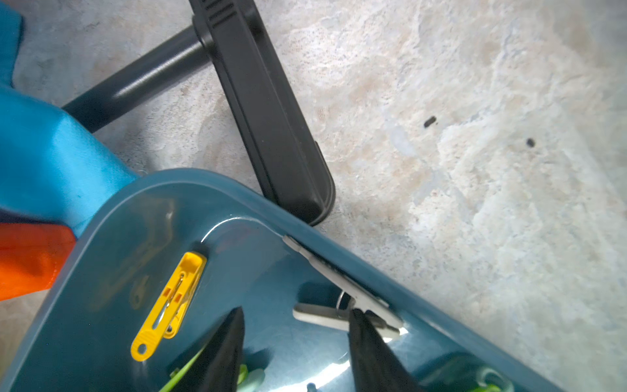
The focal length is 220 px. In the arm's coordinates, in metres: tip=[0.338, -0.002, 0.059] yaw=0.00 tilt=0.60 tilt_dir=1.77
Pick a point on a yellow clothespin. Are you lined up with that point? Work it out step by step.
Yellow clothespin: pixel (167, 305)
Where the gripper would land, going straight down: (310, 292)
Gap right in the picture ≈ -0.083 m
Gap up in the picture ≈ -0.007 m
Picture right, in the arm's axes = (cos(yaw), sin(yaw)) = (cos(0.00), sin(0.00)) = (1.000, 0.000)
Picture up, in the arm's axes = (-sin(yaw), cos(yaw)) = (0.000, 1.000)
Move = gap right × picture right + gap up × picture up = -0.083 × (1.000, 0.000) + (-0.007) × (0.000, 1.000) = (-0.083, -0.007) m
Target = tip + move = (0.338, -0.002) + (-0.083, -0.007) = (0.255, -0.009) m
Distance to move = √((-0.083)² + (-0.007)²) = 0.083 m
Lined up (within 0.02 m)? 0.083 ≥ 0.02, so no
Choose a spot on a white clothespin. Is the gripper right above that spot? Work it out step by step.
White clothespin: pixel (322, 317)
Where the gripper would land, going straight down: (310, 292)
Gap right in the picture ≈ 0.008 m
Gap up in the picture ≈ -0.009 m
Picture right, in the arm's axes = (cos(yaw), sin(yaw)) = (cos(0.00), sin(0.00)) = (1.000, 0.000)
Picture up, in the arm's axes = (-sin(yaw), cos(yaw)) = (0.000, 1.000)
Move = gap right × picture right + gap up × picture up = 0.008 × (1.000, 0.000) + (-0.009) × (0.000, 1.000) = (0.008, -0.009) m
Target = tip + move = (0.338, -0.002) + (0.008, -0.009) = (0.346, -0.011) m
Distance to move = √(0.008² + (-0.009)²) = 0.012 m
Lined up (within 0.02 m)? 0.012 < 0.02, so yes
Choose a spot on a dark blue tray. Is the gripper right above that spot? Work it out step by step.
Dark blue tray: pixel (237, 190)
Where the gripper would land, going straight down: (310, 292)
Gap right in the picture ≈ -0.021 m
Gap up in the picture ≈ 0.050 m
Picture right, in the arm's axes = (cos(yaw), sin(yaw)) = (cos(0.00), sin(0.00)) = (1.000, 0.000)
Picture up, in the arm's axes = (-sin(yaw), cos(yaw)) = (0.000, 1.000)
Move = gap right × picture right + gap up × picture up = -0.021 × (1.000, 0.000) + 0.050 × (0.000, 1.000) = (-0.021, 0.050) m
Target = tip + move = (0.338, -0.002) + (-0.021, 0.050) = (0.317, 0.048) m
Distance to move = √((-0.021)² + 0.050²) = 0.054 m
Lined up (within 0.02 m)? 0.054 ≥ 0.02, so no
